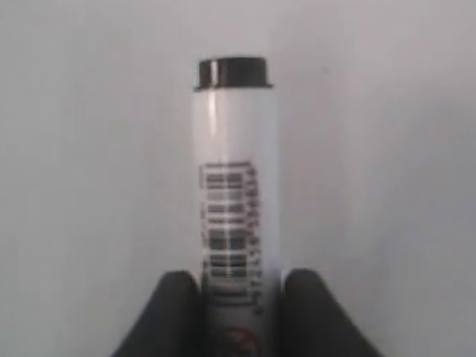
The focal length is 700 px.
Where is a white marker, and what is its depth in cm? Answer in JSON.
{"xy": [234, 119], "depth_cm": 11.3}
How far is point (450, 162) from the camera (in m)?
0.137
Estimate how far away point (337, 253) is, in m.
0.139
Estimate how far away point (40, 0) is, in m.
0.134
